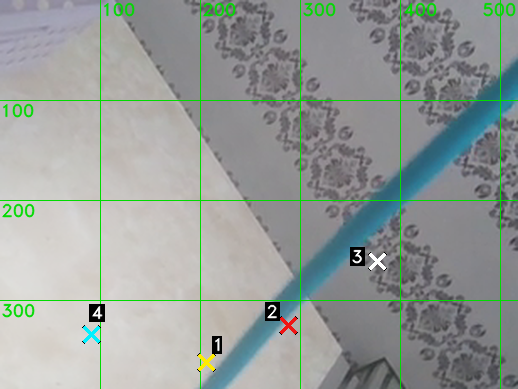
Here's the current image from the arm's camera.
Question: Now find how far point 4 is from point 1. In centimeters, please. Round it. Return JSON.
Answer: {"answer_cm": 11}

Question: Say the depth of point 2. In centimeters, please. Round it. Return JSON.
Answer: {"answer_cm": 59}

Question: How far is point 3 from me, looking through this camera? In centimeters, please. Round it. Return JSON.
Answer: {"answer_cm": 71}

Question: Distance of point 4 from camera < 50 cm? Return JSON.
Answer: {"answer": true}

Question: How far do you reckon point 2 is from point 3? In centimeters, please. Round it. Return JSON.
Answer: {"answer_cm": 16}

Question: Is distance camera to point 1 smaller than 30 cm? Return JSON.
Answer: {"answer": false}

